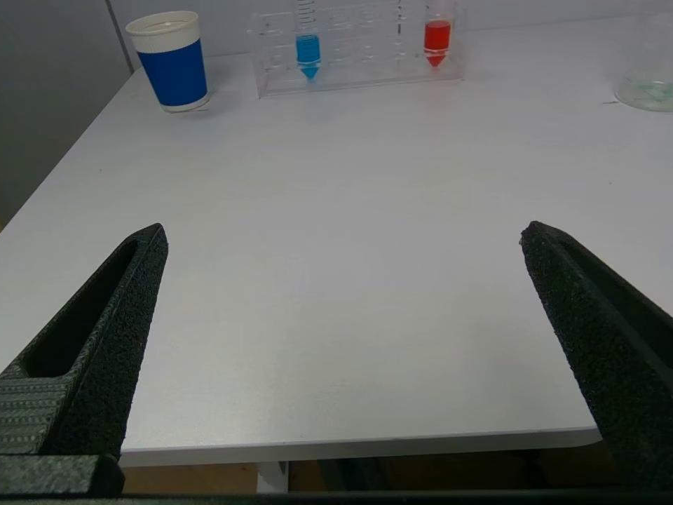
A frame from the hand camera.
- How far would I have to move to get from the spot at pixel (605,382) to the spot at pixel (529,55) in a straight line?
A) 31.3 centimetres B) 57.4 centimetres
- B
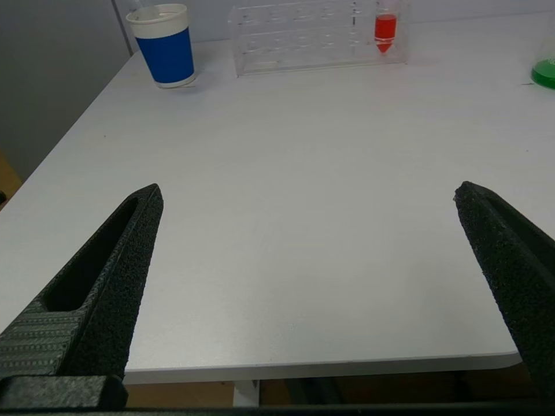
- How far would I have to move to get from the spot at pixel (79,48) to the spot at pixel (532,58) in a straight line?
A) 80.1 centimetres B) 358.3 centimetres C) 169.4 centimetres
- A
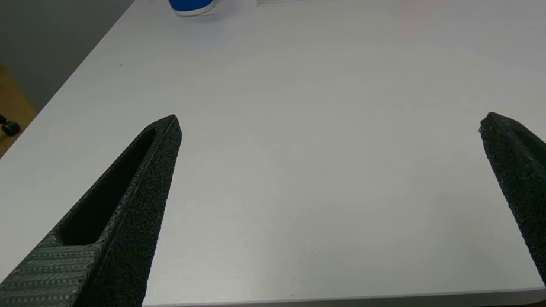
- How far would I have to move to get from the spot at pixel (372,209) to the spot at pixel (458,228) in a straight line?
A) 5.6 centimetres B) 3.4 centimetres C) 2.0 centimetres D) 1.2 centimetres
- A
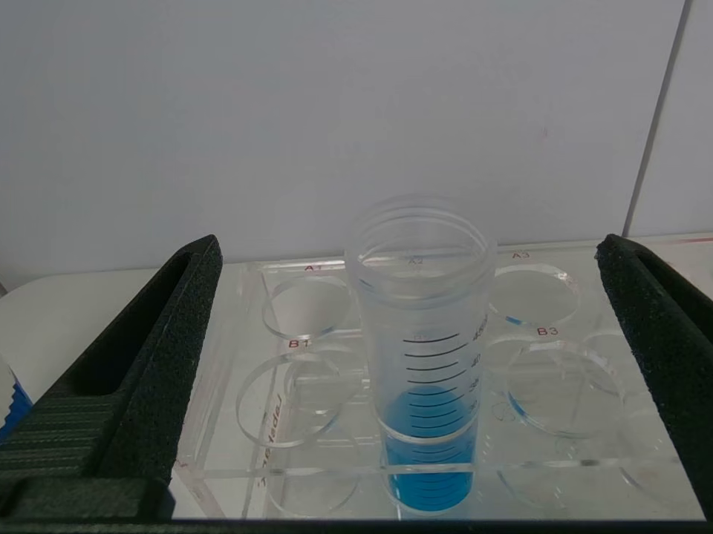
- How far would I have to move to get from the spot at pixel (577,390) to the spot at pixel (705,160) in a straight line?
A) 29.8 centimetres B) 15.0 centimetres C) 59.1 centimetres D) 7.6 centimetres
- B
